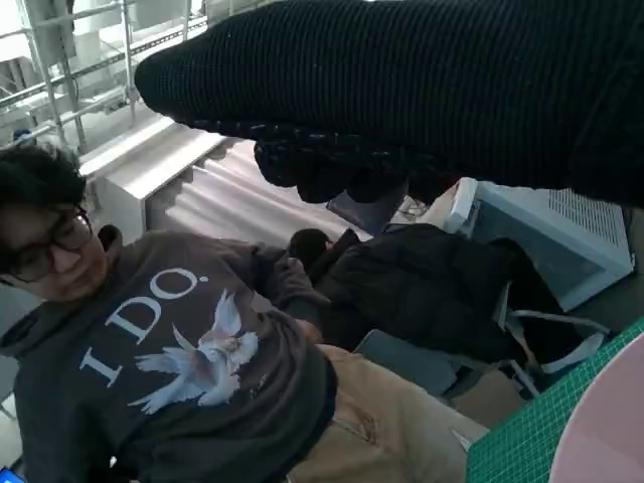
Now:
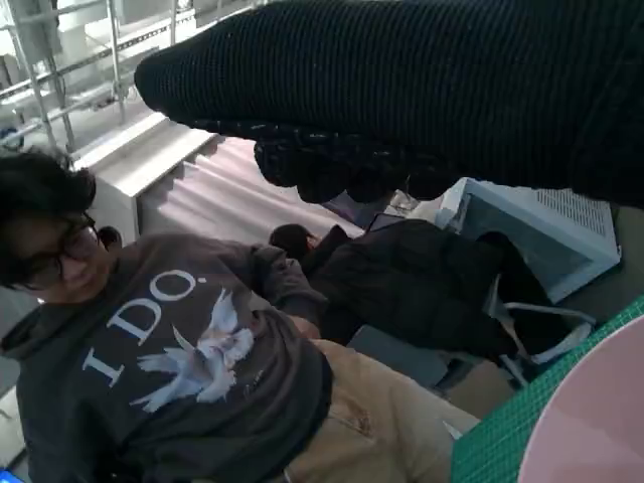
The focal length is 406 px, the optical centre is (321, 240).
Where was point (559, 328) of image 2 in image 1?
[572, 337]
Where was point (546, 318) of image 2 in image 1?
[558, 327]
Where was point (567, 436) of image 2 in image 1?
[600, 436]
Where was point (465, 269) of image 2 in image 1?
[475, 274]
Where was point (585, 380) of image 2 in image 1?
[620, 377]
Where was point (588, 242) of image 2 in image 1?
[600, 250]
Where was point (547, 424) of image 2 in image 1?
[579, 423]
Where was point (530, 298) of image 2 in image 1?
[541, 306]
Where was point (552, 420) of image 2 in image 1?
[584, 418]
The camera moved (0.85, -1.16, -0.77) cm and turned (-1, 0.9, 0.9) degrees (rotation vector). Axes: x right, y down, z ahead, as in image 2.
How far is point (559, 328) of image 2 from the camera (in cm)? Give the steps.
Same point in image 1: (572, 337)
Lens distortion: small
With the camera's turn undone = (572, 337) rotated by (1, -0.9, -0.9) degrees = (564, 325)
Parallax in x = 564 - 559 = 5 px, too small to triangulate
Estimated depth ~ 145.4 cm
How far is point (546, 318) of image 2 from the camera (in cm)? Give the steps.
Same point in image 1: (558, 327)
Lens distortion: small
With the camera's turn undone = (558, 327) rotated by (1, -0.9, -0.9) degrees = (550, 315)
Parallax in x = 550 - 546 = 4 px, too small to triangulate
Estimated depth ~ 147.2 cm
